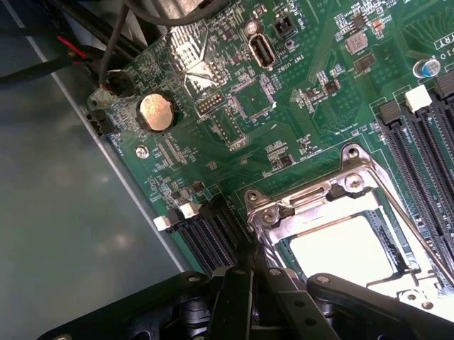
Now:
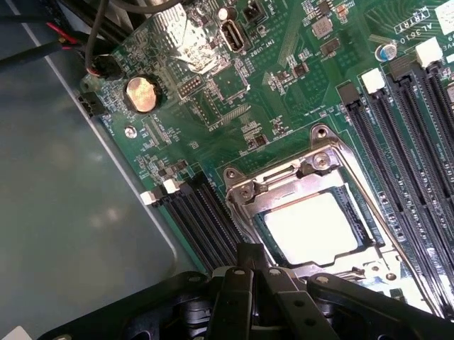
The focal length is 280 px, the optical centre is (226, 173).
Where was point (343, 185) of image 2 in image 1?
[378, 208]
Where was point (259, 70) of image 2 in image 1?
[287, 87]
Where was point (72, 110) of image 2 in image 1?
[79, 129]
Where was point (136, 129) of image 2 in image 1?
[148, 149]
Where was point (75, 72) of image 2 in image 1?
[82, 89]
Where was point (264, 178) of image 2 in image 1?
[291, 201]
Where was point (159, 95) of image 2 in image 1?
[176, 113]
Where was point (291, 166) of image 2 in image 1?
[321, 188]
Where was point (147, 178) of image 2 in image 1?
[158, 200]
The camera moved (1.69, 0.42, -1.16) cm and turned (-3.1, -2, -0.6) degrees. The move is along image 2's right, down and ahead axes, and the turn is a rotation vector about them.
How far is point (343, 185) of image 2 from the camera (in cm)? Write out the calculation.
In image 1: (378, 208)
Lens distortion: small
Corrected for the turn = (378, 208) rotated by (3.1, 2, 0.6) degrees = (390, 195)
Parallax in x = 390 - 343 = 47 px
Pixels from centre = 390 - 226 = 164 px
Depth = (focal length * move right - pixels from centre * move ahead) / parallax = (280 * 1.69 - 164 * (-1.16)) / 47 = (473.2 - (-190.24)) / 47 = 663.44 / 47 = 14.1 cm
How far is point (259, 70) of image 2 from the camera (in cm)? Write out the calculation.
In image 1: (287, 87)
Lens distortion: small
Corrected for the turn = (287, 87) rotated by (3.1, 2, 0.6) degrees = (300, 70)
Parallax in x = 300 - 259 = 41 px
Pixels from centre = 300 - 226 = 74 px
Depth = (focal length * move right - pixels from centre * move ahead) / parallax = (280 * 1.69 - 74 * (-1.16)) / 41 = (473.2 - (-85.84)) / 41 = 559.04 / 41 = 13.6 cm
